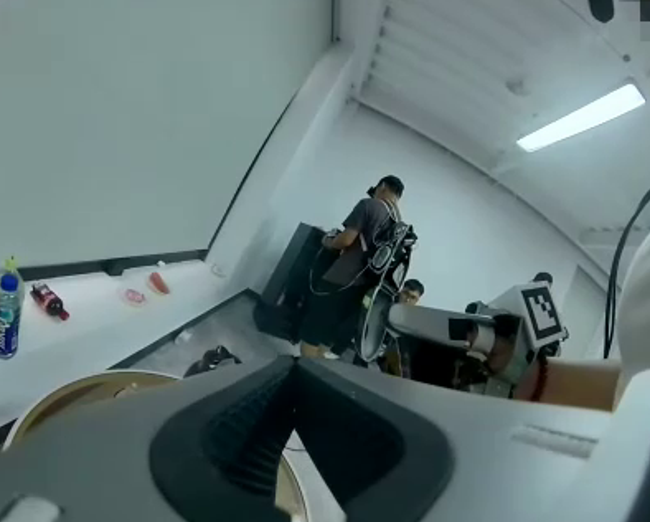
Compare the depth of the surface at x=466, y=47 and the surface at x=114, y=144. Which is farther?
(1) the surface at x=114, y=144 (2) the surface at x=466, y=47
2
depth from camera for the surface at x=456, y=88
(1) 3.5 m (2) 5.9 m (3) 2.0 m
3
Compute the depth of the surface at x=310, y=104 in camera coordinates.
(1) 0.3 m (2) 1.0 m (3) 1.7 m (4) 0.5 m
3
Based on this photo, what's the distance between the surface at x=114, y=144 and the surface at x=314, y=250?
(1) 1.7 m (2) 0.7 m (3) 1.1 m
1
